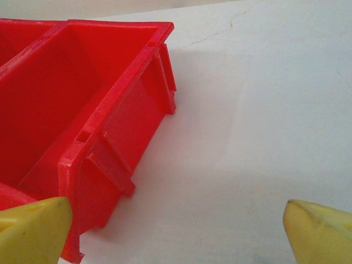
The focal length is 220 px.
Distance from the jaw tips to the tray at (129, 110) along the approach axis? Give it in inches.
approx. 3.0 in
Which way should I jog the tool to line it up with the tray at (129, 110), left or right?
left
